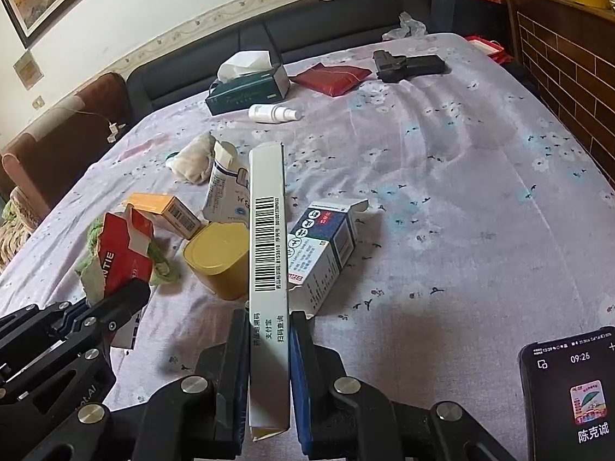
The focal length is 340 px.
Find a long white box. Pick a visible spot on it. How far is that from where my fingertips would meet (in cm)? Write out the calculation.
Where the fingertips would meet: pixel (266, 325), depth ≈ 12.9 cm
Long white box: pixel (268, 249), depth ≈ 12.2 cm
Forward = object depth - fingertip depth = 12.2 - 12.9 = -0.7 cm
Right of the fingertips ≈ 0.1 cm
Down from the fingertips ≈ -3.0 cm
Distance = √(forward² + right² + down²) = √((-0.7)² + 0.1² + (-3.0)²) = 3.1 cm
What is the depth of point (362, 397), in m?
0.074
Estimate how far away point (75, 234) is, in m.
0.484
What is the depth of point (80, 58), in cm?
194.0
